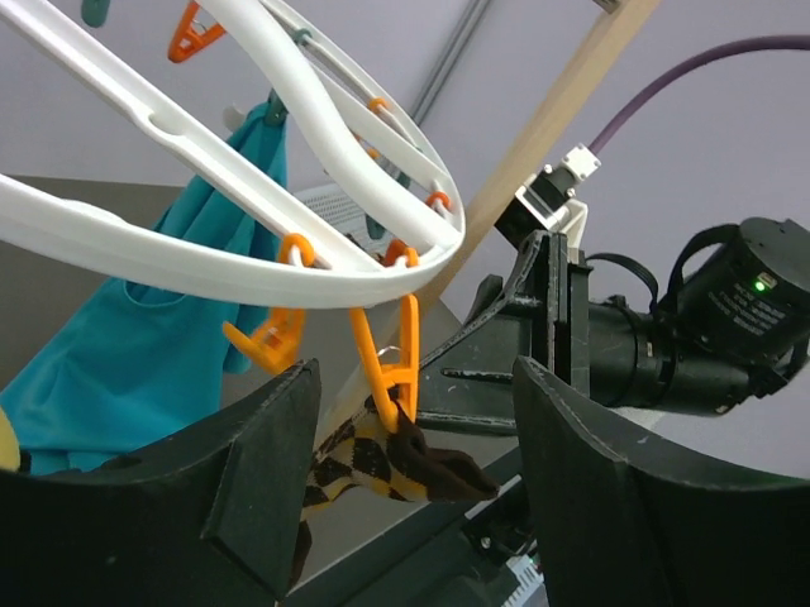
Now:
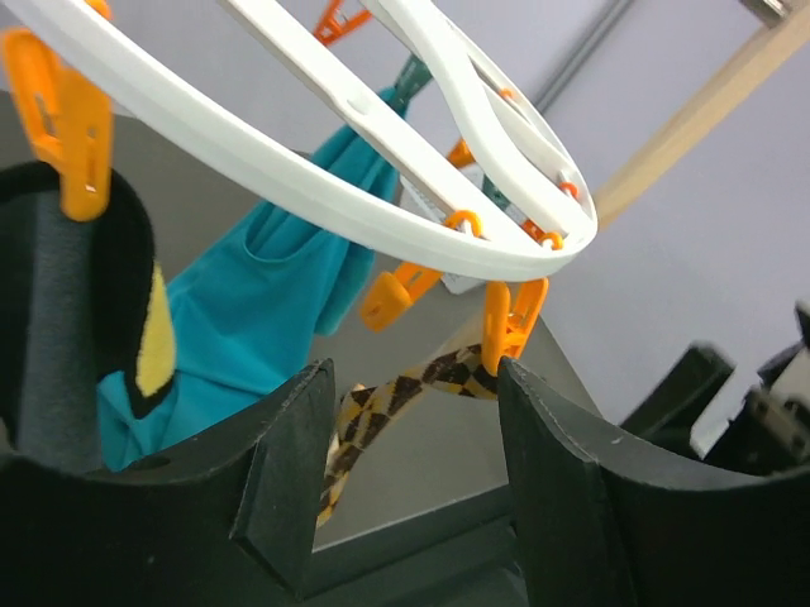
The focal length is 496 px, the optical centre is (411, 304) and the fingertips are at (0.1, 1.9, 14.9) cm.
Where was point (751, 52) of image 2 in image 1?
[598, 36]
